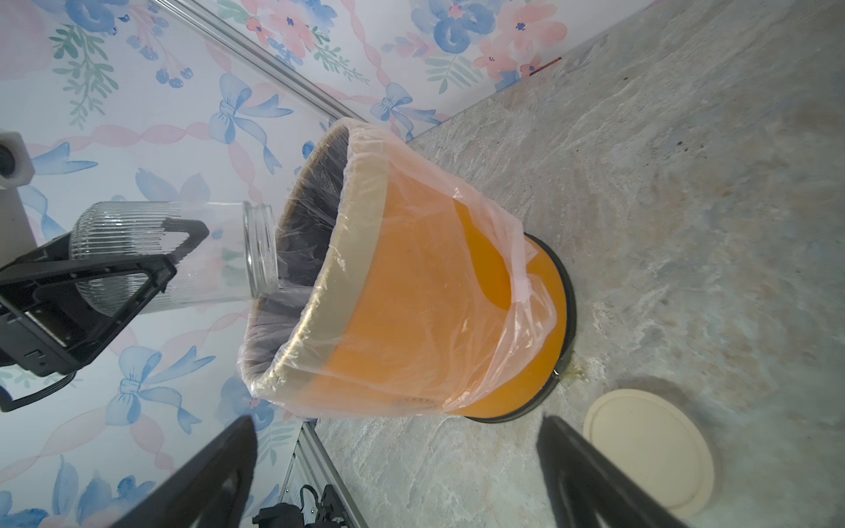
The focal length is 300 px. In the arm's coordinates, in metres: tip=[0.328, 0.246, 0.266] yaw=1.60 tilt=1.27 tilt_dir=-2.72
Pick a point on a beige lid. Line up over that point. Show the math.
Beige lid: pixel (641, 431)
Spot straight below the gripper: (665, 467)
Offset right in the image: about -0.006 m
Offset up in the image: about 0.022 m
Image right, in the arm's axes = (cos(yaw), sin(yaw)) = (cos(1.60), sin(1.60)) = (-0.029, 1.000)
Image up, in the arm's axes = (-sin(yaw), cos(yaw)) = (-1.000, -0.029)
Move = offset right * image right + offset up * image up = -0.006 * (-0.029, 1.000) + 0.022 * (-1.000, -0.029) = (-0.022, -0.007) m
New position = tip + move = (0.328, 0.246) + (-0.022, -0.007) = (0.306, 0.239) m
Length of the move = sqrt((-0.022)^2 + (-0.007)^2) = 0.023 m
Already lined up (within 0.02 m)? 0.023 >= 0.02, so no
